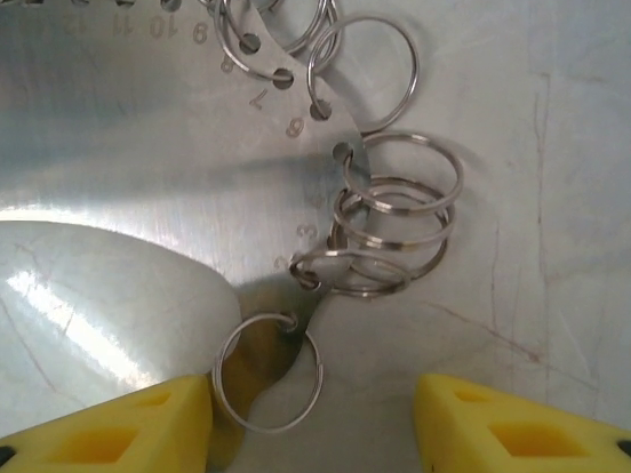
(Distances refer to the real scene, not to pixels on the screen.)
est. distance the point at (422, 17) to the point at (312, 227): 4.9 centimetres
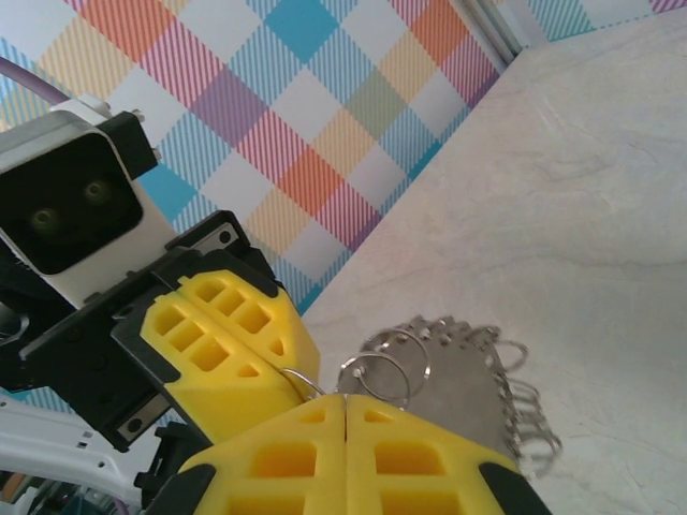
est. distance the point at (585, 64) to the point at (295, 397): 63.5 centimetres
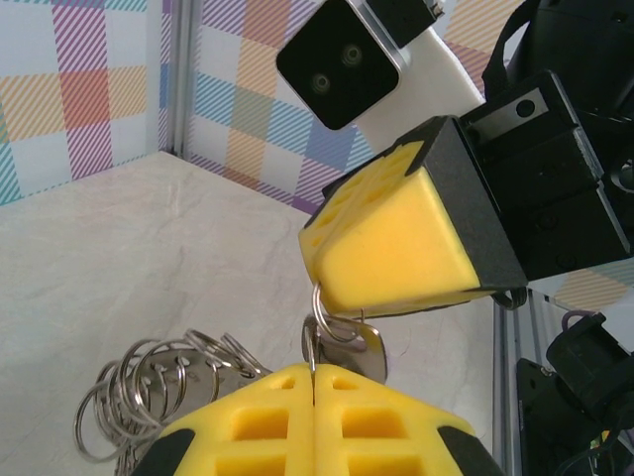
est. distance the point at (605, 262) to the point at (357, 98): 10.5 centimetres
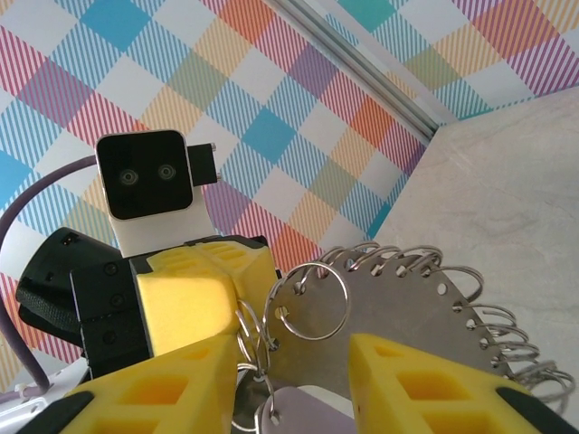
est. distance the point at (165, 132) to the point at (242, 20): 64.8 centimetres
